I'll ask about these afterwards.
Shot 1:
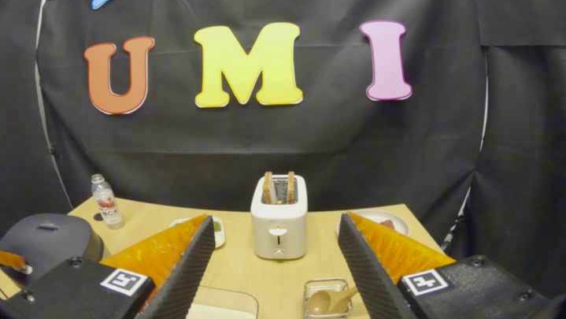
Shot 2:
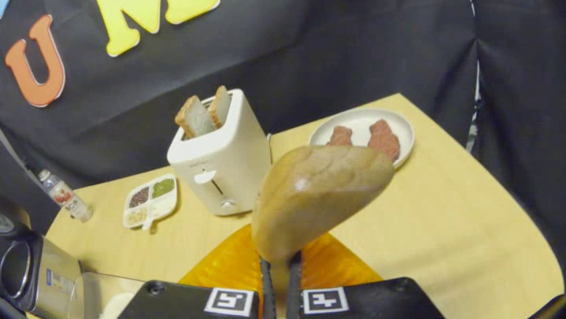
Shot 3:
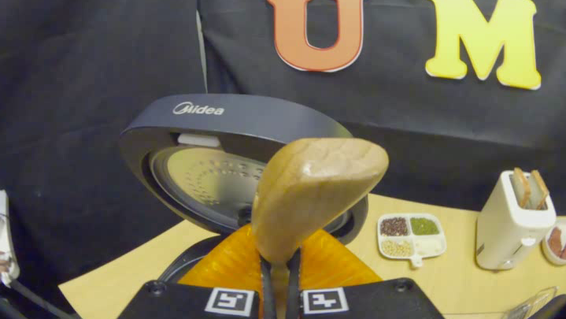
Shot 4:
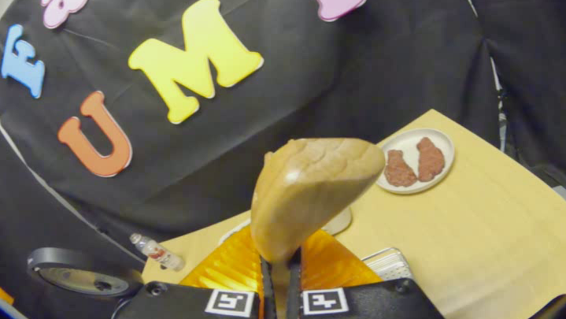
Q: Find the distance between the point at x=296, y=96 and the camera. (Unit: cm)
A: Looking through the camera, the point at x=296, y=96 is about 70.4 cm away.
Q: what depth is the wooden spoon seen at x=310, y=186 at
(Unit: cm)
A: From where the picture was taken, the wooden spoon seen at x=310, y=186 is about 7.8 cm away.
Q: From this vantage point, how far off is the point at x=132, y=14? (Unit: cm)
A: The distance between the camera and the point at x=132, y=14 comes out to 57.0 cm.
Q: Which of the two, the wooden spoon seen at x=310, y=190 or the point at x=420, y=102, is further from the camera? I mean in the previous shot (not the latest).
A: Between the point at x=420, y=102 and the wooden spoon seen at x=310, y=190, the one that lies farther from the camera is the point at x=420, y=102.
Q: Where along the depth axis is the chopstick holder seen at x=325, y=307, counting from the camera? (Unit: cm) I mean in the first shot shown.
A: From the lens, the chopstick holder seen at x=325, y=307 is about 35.9 cm away.
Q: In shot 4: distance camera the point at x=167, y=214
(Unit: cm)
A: The distance between the camera and the point at x=167, y=214 comes out to 88.5 cm.
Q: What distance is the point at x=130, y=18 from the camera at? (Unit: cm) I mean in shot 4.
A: The distance between the lens and the point at x=130, y=18 is 57.5 cm.
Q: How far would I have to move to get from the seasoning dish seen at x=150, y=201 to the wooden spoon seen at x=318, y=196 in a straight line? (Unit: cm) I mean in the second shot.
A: Measured point to point, the seasoning dish seen at x=150, y=201 and the wooden spoon seen at x=318, y=196 are 56.0 cm apart.
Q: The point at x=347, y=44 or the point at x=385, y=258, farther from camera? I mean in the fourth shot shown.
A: Of the two, the point at x=347, y=44 and the point at x=385, y=258, the farther is the point at x=347, y=44.
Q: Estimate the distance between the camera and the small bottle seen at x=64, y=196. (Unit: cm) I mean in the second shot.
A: From where the picture was taken, the small bottle seen at x=64, y=196 is about 47.7 cm away.
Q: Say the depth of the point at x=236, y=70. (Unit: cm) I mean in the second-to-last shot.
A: The camera is separated from the point at x=236, y=70 by 76.6 cm.
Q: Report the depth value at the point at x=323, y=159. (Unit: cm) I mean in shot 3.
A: As far as I can tell, the point at x=323, y=159 is 7.9 cm from the camera.
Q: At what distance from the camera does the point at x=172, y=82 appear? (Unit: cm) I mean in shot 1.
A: Along the camera's viewing axis, the point at x=172, y=82 is 75.1 cm out.
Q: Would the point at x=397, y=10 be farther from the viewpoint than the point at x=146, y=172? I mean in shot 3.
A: yes
